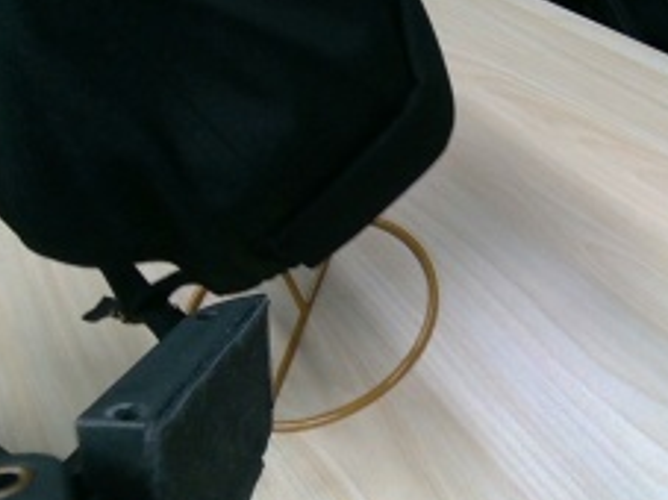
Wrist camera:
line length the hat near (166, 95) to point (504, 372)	22 cm
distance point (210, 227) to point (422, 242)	21 cm
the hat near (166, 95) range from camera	20 cm
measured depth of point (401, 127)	22 cm
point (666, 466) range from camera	27 cm
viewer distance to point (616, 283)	34 cm
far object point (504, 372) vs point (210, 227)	point (504, 372)
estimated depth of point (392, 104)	21 cm
